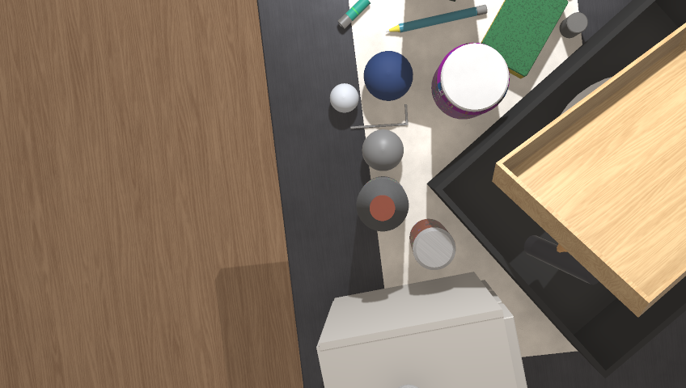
(1) farther from camera: the point at (637, 27) than the bottle at (383, 204)? (Y/N)
Solution: Y
(2) Find the distance between the jar at (470, 81) and the camera. Round it.
Solution: 92 cm
(3) If I drew a straight line from the jar at (470, 81) to the cylinder at (573, 25), how long would it be? Round it.
Solution: 19 cm
(4) Work out how far the cylinder at (573, 25) is from the camera's viewpoint. Round it.
Solution: 100 cm
(5) What's the as-the-crow-flies distance from the point at (573, 332) to the sponge at (522, 31)? Round it.
Solution: 42 cm
(6) Answer this for the image: the sponge at (522, 31) closer to the camera than the point at (220, 316)? (Y/N)
Solution: Y
(7) What's the as-the-crow-flies distance from the point at (555, 290) to the bottle at (383, 204)? Round it.
Solution: 32 cm
